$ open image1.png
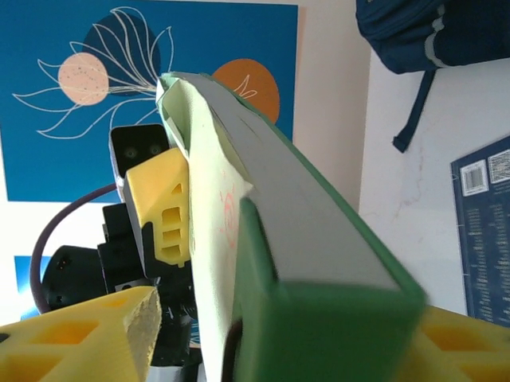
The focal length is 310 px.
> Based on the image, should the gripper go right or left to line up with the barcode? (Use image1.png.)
right
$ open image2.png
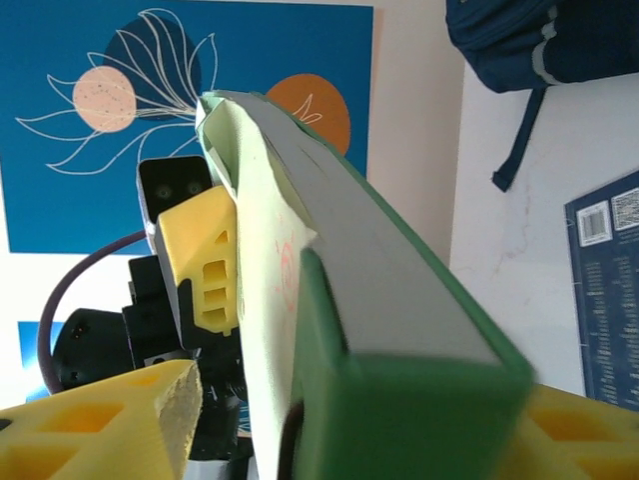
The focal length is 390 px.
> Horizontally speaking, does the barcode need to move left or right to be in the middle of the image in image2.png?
left
